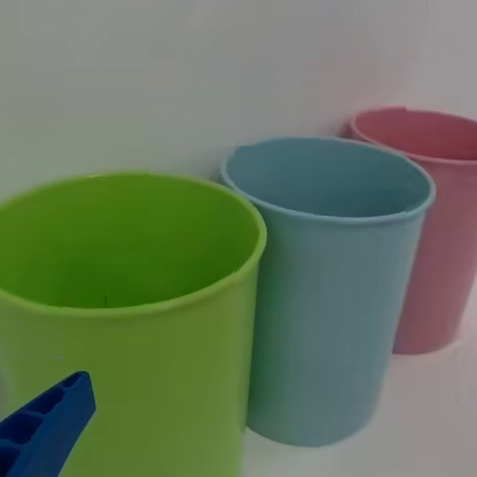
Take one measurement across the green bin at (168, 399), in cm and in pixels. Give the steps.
Physical span ≈ 14.0 cm
Opposite edges: (3, 371), (248, 371)
Span in pixels = 248 - 3 = 245 px
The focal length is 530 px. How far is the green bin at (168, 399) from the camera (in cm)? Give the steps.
Distance = focal length * physical span / span in pixels = 530 * 14.0 / 245 = 30.3 cm
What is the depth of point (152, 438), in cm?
29.0
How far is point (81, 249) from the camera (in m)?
0.376
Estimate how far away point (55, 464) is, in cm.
13.3
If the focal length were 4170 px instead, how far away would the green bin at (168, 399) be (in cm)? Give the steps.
Distance = focal length * physical span / span in pixels = 4170 * 14.0 / 245 = 238.3 cm
